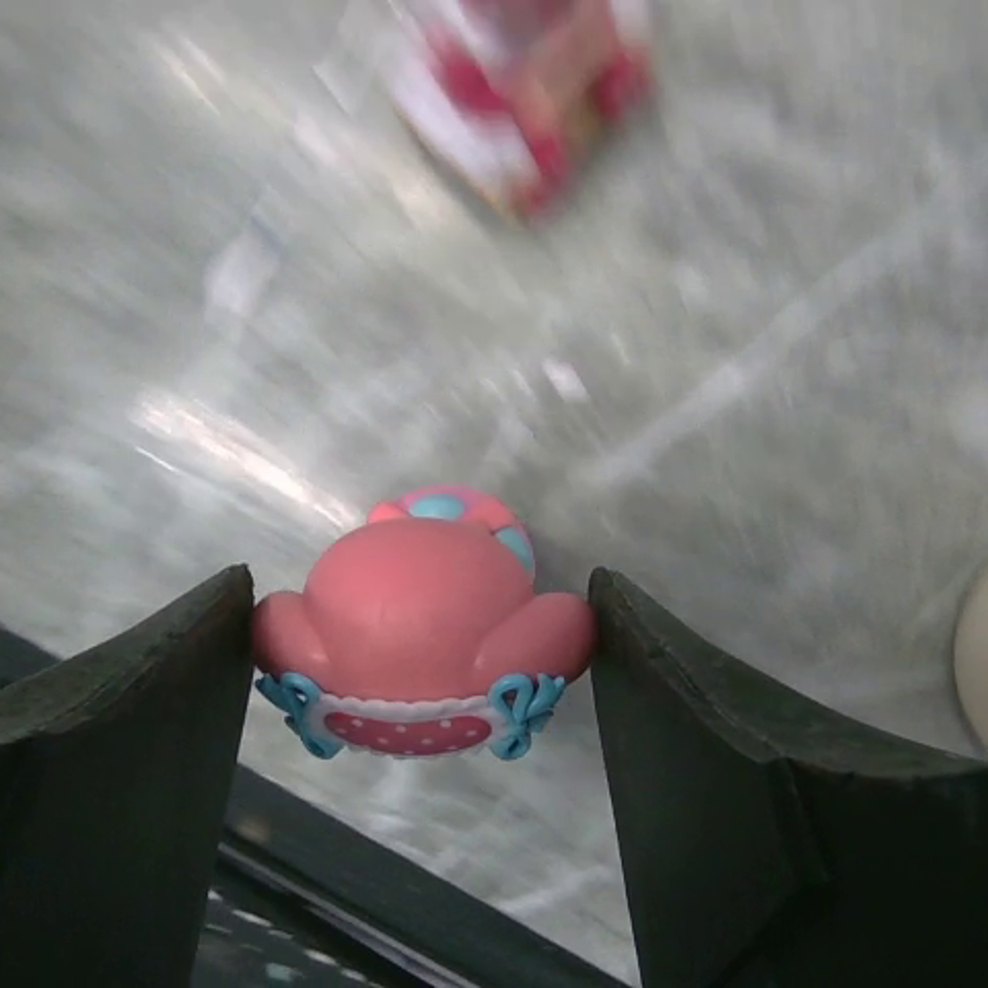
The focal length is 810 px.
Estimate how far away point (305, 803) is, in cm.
22.3
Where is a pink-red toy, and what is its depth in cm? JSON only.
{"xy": [418, 647], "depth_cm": 11.8}
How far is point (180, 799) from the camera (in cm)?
10.7
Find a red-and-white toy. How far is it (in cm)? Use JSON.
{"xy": [505, 83], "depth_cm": 15.0}
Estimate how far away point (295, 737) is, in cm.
22.0
